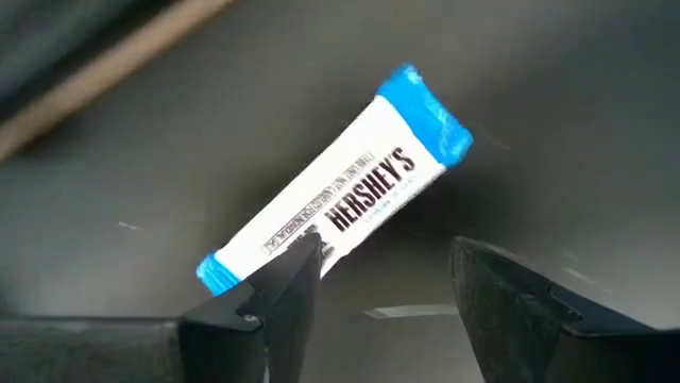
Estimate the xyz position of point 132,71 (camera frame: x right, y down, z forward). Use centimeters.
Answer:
(-6.4, -3.8, 10.4)

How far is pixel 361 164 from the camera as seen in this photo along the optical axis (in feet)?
0.326

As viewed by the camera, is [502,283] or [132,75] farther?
[132,75]

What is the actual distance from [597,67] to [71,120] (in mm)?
165

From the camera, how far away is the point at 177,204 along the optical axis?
11.2 cm

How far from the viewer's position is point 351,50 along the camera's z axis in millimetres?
104

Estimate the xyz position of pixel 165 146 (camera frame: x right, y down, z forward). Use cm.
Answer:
(-5.6, -1.5, 10.8)

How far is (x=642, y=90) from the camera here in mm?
107

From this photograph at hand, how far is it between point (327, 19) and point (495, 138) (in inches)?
2.51

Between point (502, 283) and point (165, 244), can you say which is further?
point (165, 244)

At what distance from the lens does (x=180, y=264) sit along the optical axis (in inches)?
4.56

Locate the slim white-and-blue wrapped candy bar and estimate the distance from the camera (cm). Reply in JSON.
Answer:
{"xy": [335, 202], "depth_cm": 10.1}

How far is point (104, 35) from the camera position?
97 mm

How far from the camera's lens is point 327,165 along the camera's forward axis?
0.100 meters

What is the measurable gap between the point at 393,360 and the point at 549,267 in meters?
0.064

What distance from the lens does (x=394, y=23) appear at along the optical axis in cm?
10.3

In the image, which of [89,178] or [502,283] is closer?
[502,283]

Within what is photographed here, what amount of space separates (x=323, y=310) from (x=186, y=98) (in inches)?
3.25
